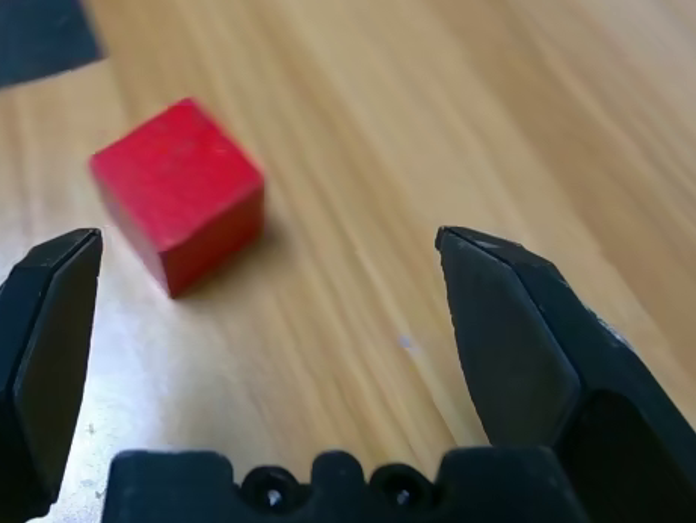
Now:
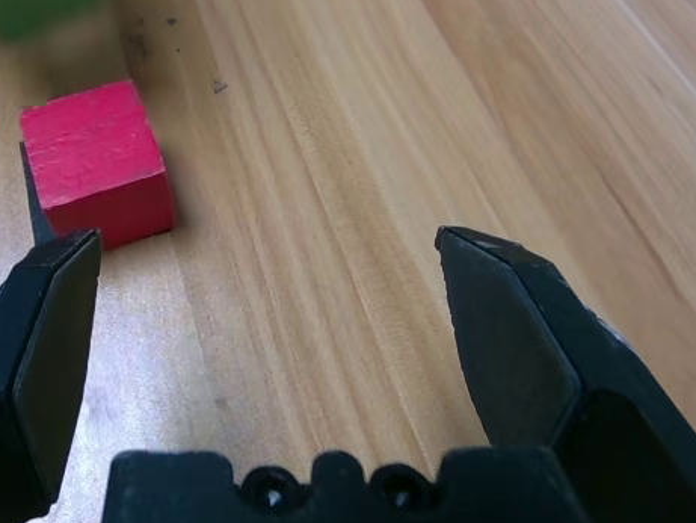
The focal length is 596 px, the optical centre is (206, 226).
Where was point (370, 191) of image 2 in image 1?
[280, 6]
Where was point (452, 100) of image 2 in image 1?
out of view
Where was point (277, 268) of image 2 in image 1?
[201, 69]
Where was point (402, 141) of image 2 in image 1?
out of view
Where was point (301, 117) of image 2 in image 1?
out of view
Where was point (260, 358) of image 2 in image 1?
hidden
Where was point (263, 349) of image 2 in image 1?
hidden
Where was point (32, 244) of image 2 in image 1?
out of view
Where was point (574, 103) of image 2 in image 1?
out of view
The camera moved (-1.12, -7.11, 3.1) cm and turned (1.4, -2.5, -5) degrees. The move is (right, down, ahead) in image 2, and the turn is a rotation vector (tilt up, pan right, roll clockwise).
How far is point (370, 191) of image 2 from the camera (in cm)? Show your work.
Same point in image 1: (280, 6)
Lens distortion: small
Without the rotation = (280, 6) rotated by (-1.4, 2.5, 5) degrees = (324, 29)
Parallax in y = 29 - 191 = -162 px
Pixels from centre = 29 - 226 = -197 px
Depth = (focal length × move down - pixels from centre × move ahead) / parallax = (596 × (-7.11) - (-197) × 3.1) / (-162) = (-4237.56 - (-610.7)) / (-162) = -3626.86 / (-162) = 22.4 cm
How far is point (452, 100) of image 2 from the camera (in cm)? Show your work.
Same point in image 1: out of view, so can't triangulate
Depth ≈ 24.2 cm
